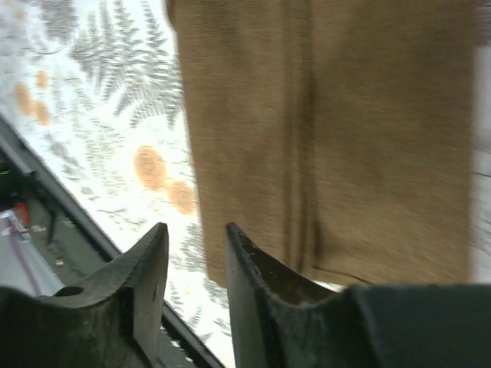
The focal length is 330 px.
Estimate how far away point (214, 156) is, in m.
0.219
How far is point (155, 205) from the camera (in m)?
0.299
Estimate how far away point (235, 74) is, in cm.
19.8
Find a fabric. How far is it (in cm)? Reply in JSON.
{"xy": [328, 83], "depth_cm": 17.0}
